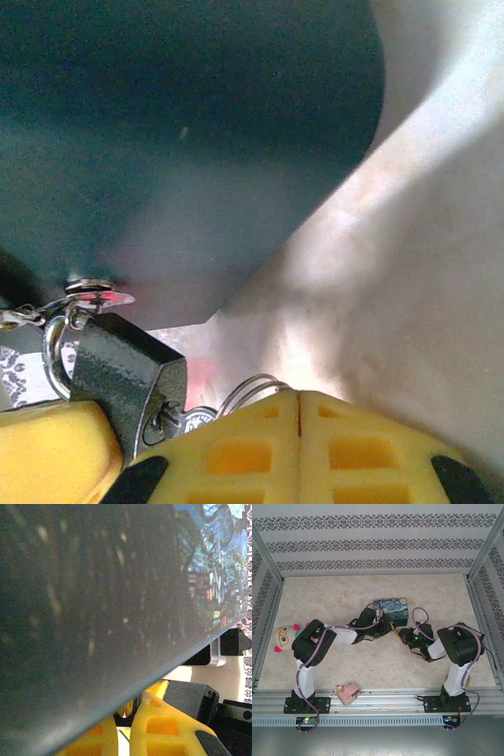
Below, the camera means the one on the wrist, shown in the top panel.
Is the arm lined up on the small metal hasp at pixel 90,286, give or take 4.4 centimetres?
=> Nope
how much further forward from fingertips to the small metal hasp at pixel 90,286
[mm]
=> 18 millimetres
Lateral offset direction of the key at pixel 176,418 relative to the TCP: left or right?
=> Left
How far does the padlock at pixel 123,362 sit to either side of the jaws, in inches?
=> Left: 1.6 inches
